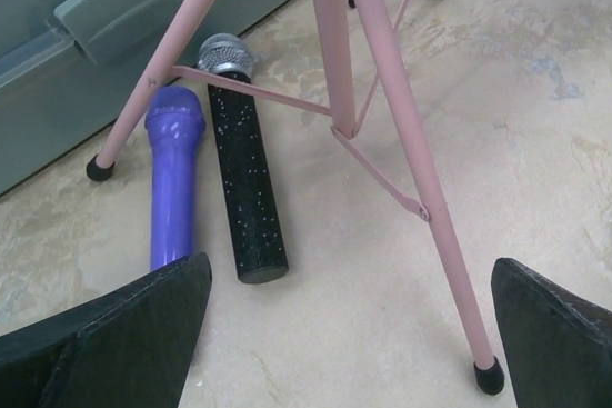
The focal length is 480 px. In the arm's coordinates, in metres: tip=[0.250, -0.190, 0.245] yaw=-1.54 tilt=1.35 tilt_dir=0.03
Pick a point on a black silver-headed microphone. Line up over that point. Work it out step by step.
Black silver-headed microphone: at (243, 186)
Going straight down, the gripper lands at: (372, 374)
Offset right in the image ≈ -0.100 m
Offset up in the image ≈ 0.135 m
Image right, in the arm's axes = (cos(yaw), sin(yaw)) = (cos(-1.54), sin(-1.54)) = (0.031, -1.000)
Image up, in the arm's axes = (-sin(yaw), cos(yaw)) = (1.000, 0.031)
Move = offset right × image right + offset up × image up = -0.100 × (0.031, -1.000) + 0.135 × (1.000, 0.031) = (0.132, 0.104) m
Goal = tip + move = (0.250, -0.190) + (0.132, 0.104) = (0.382, -0.086) m
Length of the move = √(0.132² + 0.104²) = 0.168 m
Lined up to begin with (within 0.02 m)? 0.168 ≥ 0.02, so no
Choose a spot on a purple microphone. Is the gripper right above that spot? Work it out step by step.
Purple microphone: at (173, 179)
Going straight down, the gripper lands at: (372, 374)
Offset right in the image ≈ -0.159 m
Offset up in the image ≈ 0.142 m
Image right, in the arm's axes = (cos(yaw), sin(yaw)) = (cos(-1.54), sin(-1.54)) = (0.031, -1.000)
Image up, in the arm's axes = (-sin(yaw), cos(yaw)) = (1.000, 0.031)
Move = offset right × image right + offset up × image up = -0.159 × (0.031, -1.000) + 0.142 × (1.000, 0.031) = (0.137, 0.163) m
Goal = tip + move = (0.250, -0.190) + (0.137, 0.163) = (0.387, -0.027) m
Length of the move = √(0.137² + 0.163²) = 0.213 m
Lined up (within 0.02 m)? 0.213 ≥ 0.02, so no
